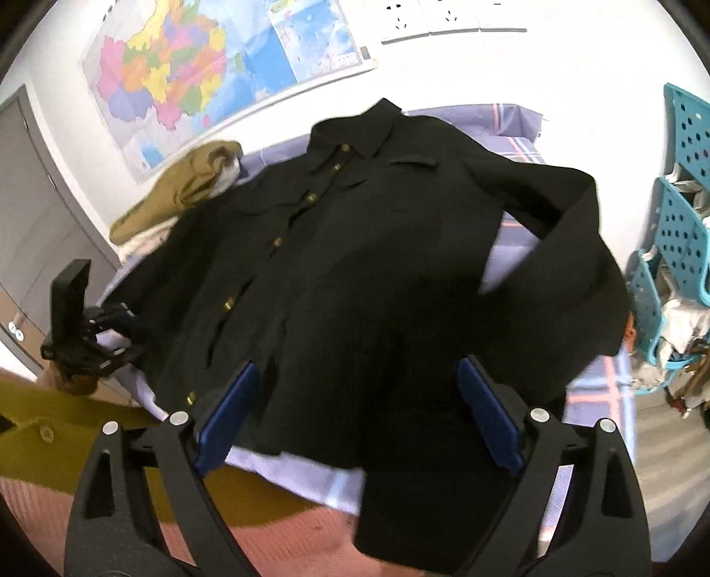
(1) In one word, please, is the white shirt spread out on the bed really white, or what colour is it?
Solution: Black
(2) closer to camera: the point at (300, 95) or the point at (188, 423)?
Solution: The point at (188, 423)
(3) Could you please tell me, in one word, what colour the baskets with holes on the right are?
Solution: Blue
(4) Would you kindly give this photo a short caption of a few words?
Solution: Buttoned shirt spread on a bed
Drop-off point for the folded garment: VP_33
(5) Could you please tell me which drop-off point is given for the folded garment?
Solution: The drop-off point for the folded garment is VP_33.
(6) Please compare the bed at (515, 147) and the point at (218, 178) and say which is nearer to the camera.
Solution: The bed at (515, 147)
